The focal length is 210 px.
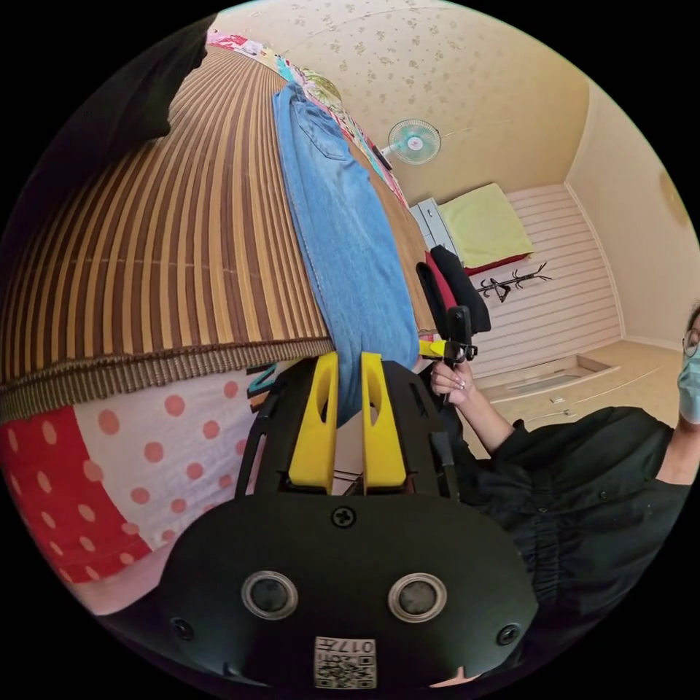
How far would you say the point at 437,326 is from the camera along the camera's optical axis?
783 millimetres

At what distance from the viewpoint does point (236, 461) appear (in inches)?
4.20

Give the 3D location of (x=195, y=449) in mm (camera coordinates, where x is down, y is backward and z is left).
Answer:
(47, -82, 82)

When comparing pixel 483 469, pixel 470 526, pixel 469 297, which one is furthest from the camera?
pixel 469 297

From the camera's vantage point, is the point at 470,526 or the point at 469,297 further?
the point at 469,297

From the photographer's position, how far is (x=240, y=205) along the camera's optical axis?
12.0cm

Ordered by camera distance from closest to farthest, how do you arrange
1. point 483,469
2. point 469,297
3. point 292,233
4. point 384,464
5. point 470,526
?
point 470,526
point 384,464
point 292,233
point 483,469
point 469,297

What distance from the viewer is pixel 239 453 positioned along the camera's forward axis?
109mm

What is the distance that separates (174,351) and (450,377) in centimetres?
42.1

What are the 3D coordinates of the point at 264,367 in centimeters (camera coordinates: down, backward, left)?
(0.6, -12.5, 5.7)

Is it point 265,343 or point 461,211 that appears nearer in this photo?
point 265,343

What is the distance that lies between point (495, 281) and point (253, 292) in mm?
2927

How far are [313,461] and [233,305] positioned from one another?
0.10m

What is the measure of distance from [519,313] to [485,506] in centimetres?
286.5

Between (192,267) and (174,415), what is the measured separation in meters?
0.08

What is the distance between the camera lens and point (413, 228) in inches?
40.76

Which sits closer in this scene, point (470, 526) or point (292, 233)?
point (470, 526)

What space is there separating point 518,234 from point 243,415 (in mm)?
2968

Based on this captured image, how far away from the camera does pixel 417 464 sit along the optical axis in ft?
0.22

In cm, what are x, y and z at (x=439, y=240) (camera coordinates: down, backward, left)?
(-138.8, -207.4, -101.2)

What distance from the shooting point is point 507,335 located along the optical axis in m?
2.33

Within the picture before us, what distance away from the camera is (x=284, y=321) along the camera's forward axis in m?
0.14

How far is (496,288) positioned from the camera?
216.1 cm
